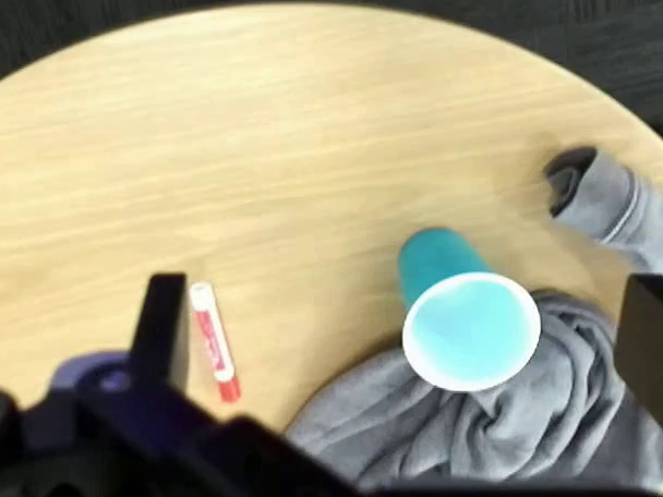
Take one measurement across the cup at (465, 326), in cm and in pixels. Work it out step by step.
Physical span ≈ 11.6 cm
Edges: (398, 269), (517, 371)
Span in the image = √((517 − 398)² + (371 − 269)²) = 157 px
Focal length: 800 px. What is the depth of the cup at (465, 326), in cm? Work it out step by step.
Distance = focal length × physical span ÷ span in the image = 800 × 11.6 ÷ 157 = 59.1 cm
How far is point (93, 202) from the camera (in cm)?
64.4
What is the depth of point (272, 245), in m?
0.664
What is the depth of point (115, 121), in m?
0.620
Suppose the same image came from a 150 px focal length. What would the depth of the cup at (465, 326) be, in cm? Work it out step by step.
Distance = focal length × physical span ÷ span in the image = 150 × 11.6 ÷ 157 = 11.1 cm
